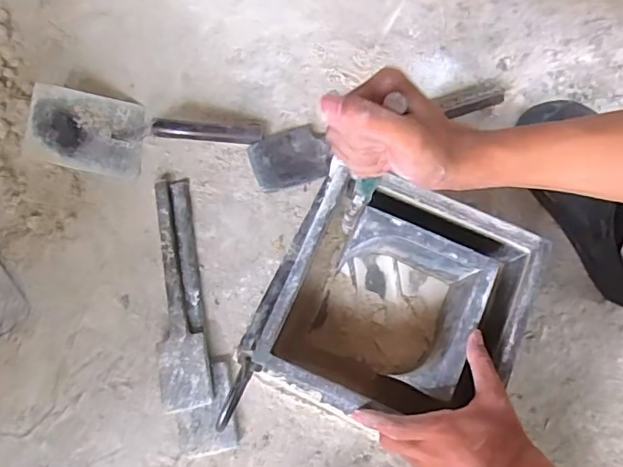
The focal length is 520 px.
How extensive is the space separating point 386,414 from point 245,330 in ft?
0.726

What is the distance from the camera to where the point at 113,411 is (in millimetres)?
595

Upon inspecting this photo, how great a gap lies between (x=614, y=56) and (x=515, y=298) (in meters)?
0.437

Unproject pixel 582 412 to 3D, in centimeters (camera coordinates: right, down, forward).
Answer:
(31.0, 20.5, 59.2)

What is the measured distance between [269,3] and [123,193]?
33.3 cm

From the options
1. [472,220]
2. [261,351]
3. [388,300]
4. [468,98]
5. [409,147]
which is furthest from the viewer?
[468,98]

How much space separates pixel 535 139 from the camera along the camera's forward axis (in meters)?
0.341

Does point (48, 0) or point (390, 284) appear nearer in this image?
point (390, 284)

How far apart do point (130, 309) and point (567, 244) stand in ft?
1.826

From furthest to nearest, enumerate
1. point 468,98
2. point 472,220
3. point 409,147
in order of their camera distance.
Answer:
1. point 468,98
2. point 472,220
3. point 409,147

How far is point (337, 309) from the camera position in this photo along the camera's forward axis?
57.4cm

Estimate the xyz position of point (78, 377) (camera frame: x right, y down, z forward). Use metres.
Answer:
(-0.274, 0.170, 0.608)

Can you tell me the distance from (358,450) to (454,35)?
1.841 feet

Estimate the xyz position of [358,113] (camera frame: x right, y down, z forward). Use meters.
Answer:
(0.028, -0.072, 0.307)

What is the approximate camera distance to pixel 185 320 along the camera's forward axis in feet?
1.988

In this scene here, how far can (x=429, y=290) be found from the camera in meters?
0.588

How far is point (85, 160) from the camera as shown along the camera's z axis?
2.130ft

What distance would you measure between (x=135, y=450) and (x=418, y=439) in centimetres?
32.8

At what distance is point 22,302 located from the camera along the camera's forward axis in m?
0.630

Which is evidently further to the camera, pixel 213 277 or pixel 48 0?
pixel 48 0

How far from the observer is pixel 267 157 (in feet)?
2.132

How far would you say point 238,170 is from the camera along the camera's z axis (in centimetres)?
67.2

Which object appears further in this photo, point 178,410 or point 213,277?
point 213,277
